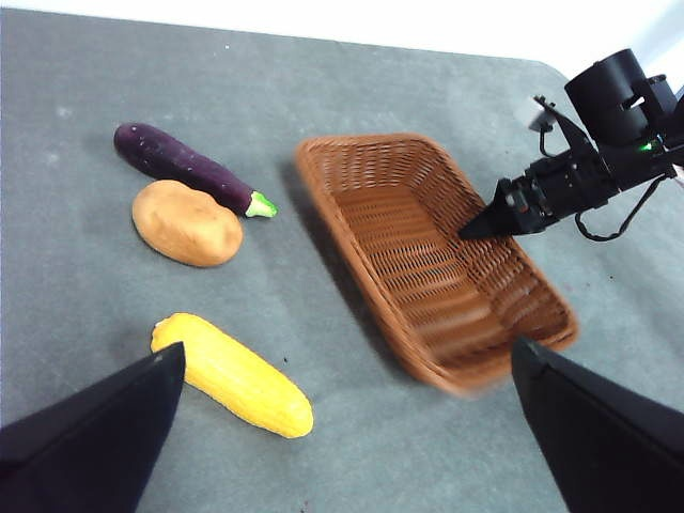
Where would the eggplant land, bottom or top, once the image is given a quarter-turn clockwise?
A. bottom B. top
B. top
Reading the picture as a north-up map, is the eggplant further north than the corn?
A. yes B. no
A. yes
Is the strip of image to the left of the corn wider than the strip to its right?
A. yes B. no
B. no
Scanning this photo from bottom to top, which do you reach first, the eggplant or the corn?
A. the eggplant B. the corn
B. the corn
